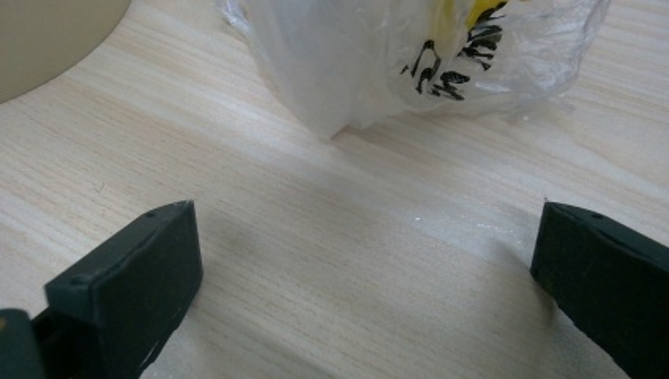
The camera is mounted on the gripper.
The photo places the spot at (147, 135) at a depth of 119 mm.
The z-distance from the camera to the spot at (166, 67) is 134 mm.
The spot at (332, 349) is at a depth of 89 mm.
